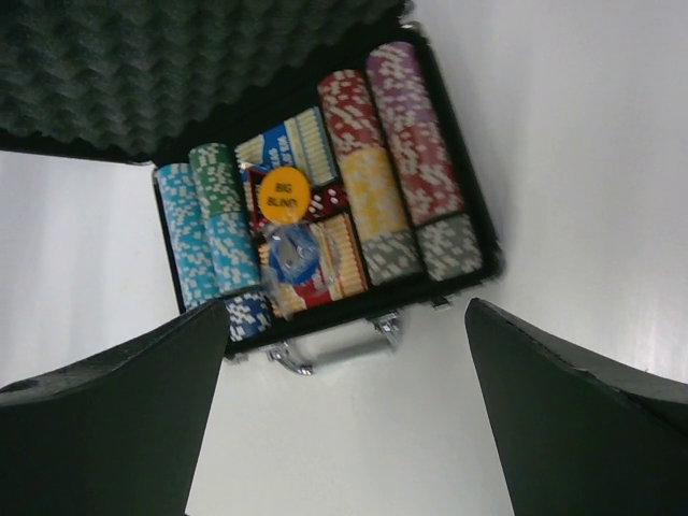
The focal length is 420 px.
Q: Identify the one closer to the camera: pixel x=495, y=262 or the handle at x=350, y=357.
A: pixel x=495, y=262
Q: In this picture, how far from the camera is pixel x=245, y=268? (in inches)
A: about 14.5 inches
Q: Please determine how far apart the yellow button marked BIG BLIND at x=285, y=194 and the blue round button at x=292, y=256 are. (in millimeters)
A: about 52 millimeters
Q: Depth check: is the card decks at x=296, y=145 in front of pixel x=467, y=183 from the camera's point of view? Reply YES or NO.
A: NO
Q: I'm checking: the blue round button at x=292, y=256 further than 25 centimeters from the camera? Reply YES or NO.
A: YES
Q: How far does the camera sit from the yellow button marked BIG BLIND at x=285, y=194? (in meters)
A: about 0.349 meters
